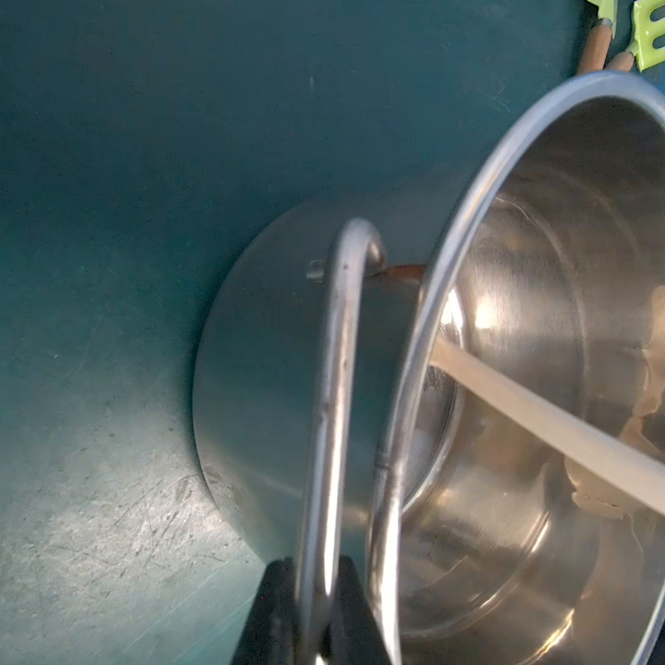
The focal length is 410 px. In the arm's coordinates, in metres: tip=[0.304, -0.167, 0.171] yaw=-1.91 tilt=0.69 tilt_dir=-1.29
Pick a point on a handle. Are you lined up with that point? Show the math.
Handle: pixel (316, 578)
Spot straight below the gripper: (159, 390)
Gap right in the picture ~ -0.011 m (as if seen from straight overhead; perspective puts the point's pixel right of the landing spot)
Gap up in the picture ~ 0.007 m (as if seen from straight overhead; perspective puts the point's pixel below the landing spot)
Picture right, in the arm's axes = (cos(yaw), sin(yaw)) = (cos(-1.91), sin(-1.91)) = (-0.333, -0.943)
Picture up, in the arm's axes = (-sin(yaw), cos(yaw)) = (0.943, -0.333)
Move = gap right * picture right + gap up * picture up = -0.011 * (-0.333, -0.943) + 0.007 * (0.943, -0.333) = (0.010, 0.008) m
Goal = tip + move = (0.304, -0.167) + (0.010, 0.008) = (0.314, -0.159) m
Length of the move = sqrt(0.010**2 + 0.008**2) = 0.013 m
Lined up (within 0.02 m)? 0.013 < 0.02, so yes
